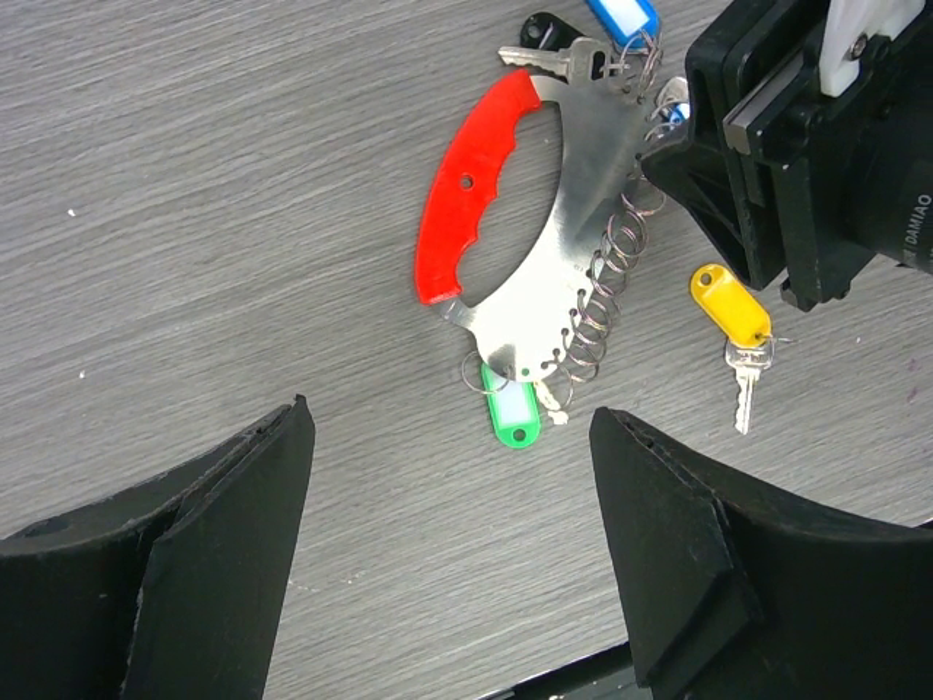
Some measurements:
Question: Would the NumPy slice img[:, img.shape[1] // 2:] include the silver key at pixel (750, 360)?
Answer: yes

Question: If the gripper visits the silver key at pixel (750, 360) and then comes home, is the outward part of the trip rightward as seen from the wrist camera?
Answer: yes

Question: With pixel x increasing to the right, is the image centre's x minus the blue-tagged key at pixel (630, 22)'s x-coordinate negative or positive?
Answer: negative

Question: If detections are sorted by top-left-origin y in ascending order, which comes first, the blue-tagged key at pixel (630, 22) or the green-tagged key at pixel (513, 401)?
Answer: the blue-tagged key

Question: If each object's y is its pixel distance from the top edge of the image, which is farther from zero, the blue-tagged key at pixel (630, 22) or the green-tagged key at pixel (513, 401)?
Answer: the green-tagged key

